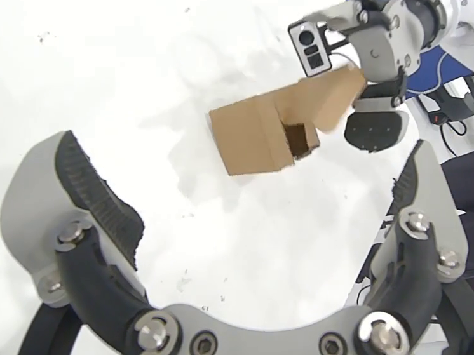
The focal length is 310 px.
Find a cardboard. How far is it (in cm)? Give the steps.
Location: (262, 133)
Endpoints: (282, 87), (305, 156)
Size in pixels = √((305 − 282)² + (156 − 87)²) = 73 px
Actual size ≈ 7.7 cm
Distance from the camera = focal length × actual size ÷ size in pixels = 310 × 7.7 ÷ 73 = 32.7 cm
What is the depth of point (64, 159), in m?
0.089
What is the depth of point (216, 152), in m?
0.360
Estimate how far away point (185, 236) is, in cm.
30.6
